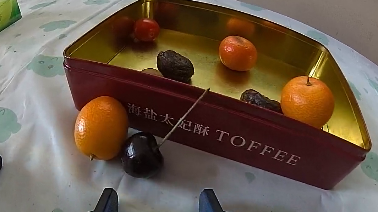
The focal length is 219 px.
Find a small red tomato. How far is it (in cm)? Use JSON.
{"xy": [146, 29], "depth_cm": 22.9}
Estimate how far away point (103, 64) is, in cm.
13.2
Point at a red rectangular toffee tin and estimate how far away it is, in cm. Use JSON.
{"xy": [231, 131], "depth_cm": 13.1}
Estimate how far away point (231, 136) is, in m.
0.134
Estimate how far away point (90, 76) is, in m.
0.141
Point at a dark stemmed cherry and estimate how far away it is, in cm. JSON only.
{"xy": [142, 154], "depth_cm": 12.8}
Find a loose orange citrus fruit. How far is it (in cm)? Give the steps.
Location: (101, 127)
Endpoints: (87, 156), (115, 99)
Span in the image = √((115 - 87)² + (156 - 99)²) = 64 px
Real span ≈ 4.0 cm
Distance = focal length · real span / span in the image = 219 · 4.0 / 64 = 13.7 cm
